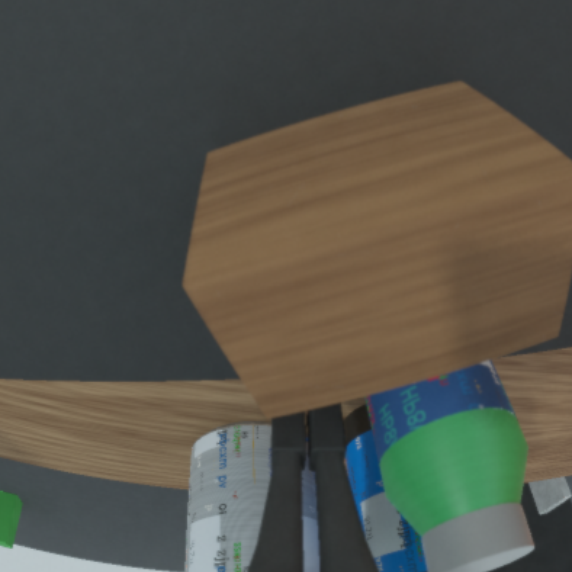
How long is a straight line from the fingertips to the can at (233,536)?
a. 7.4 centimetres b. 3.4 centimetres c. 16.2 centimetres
a
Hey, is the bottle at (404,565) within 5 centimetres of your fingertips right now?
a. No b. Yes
a
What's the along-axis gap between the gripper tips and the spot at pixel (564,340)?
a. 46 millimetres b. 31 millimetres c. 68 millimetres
a
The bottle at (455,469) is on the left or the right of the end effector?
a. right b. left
a
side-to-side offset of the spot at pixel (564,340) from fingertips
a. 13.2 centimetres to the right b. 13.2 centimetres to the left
a
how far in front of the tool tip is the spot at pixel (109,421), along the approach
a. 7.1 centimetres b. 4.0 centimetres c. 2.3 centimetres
b
